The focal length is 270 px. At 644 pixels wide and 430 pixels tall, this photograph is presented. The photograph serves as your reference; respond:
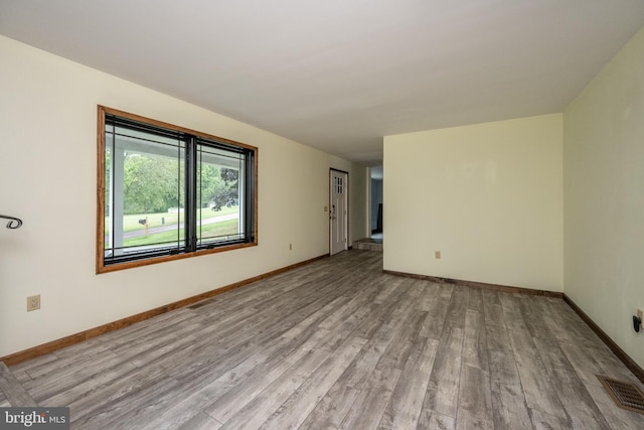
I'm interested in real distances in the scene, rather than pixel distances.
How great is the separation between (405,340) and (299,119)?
298 centimetres

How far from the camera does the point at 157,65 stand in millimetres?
2340

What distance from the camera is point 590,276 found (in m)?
2.73

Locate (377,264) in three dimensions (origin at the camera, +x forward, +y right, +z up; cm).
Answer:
(545, 112, -99)

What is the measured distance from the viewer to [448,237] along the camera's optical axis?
4246mm

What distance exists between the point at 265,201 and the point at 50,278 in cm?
266

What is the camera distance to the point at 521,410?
156 centimetres

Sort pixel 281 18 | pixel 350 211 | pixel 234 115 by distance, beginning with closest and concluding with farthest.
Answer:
pixel 281 18, pixel 234 115, pixel 350 211

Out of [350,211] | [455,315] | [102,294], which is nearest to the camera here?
[102,294]

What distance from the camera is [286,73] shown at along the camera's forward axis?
7.94ft

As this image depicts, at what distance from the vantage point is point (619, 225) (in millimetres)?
2170

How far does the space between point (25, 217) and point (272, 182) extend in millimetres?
2927

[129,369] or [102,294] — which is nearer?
[129,369]

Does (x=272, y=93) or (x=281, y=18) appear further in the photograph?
(x=272, y=93)

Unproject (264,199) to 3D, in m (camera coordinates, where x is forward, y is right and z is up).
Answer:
(4.39, -0.94, 0.25)

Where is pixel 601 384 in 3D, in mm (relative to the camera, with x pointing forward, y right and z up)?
(1785, 1844, -1116)

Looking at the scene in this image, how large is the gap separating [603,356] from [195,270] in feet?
13.0

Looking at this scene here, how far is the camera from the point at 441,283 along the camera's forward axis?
13.8ft

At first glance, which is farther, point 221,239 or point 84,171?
point 221,239

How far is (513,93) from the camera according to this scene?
2848 millimetres

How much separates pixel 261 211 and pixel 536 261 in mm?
3990

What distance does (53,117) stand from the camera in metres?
2.21

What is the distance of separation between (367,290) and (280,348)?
186cm
